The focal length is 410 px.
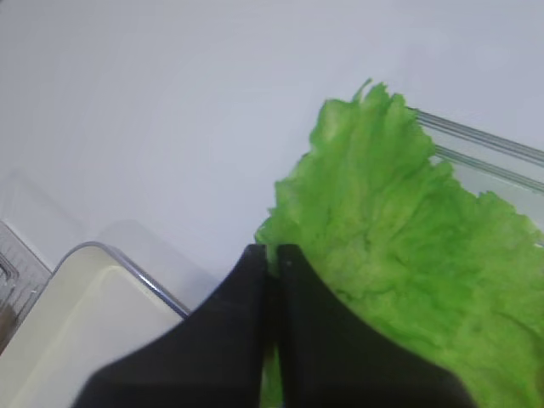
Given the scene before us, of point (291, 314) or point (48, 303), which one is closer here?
point (291, 314)

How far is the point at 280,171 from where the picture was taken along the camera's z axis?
27.0cm

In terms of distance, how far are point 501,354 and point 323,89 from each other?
7.30 inches

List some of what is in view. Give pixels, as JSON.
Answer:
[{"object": "lettuce leaf", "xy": [399, 246]}]

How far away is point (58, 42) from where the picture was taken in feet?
1.469

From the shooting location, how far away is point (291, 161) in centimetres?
27.0

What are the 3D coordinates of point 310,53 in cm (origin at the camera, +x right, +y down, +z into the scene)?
(2.6, -9.8, 29.6)

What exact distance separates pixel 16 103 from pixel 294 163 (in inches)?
13.32

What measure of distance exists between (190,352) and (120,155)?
1.002 feet

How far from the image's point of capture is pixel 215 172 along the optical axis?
29.3 cm

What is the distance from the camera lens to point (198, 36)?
355mm

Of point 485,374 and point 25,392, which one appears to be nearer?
point 485,374

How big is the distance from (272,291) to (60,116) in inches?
14.01

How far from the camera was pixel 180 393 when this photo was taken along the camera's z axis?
5.0cm

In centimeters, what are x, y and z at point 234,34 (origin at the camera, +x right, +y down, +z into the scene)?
(-3.2, -12.7, 33.7)

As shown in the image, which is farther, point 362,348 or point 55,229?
point 55,229

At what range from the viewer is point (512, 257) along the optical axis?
172mm

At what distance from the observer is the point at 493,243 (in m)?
0.177
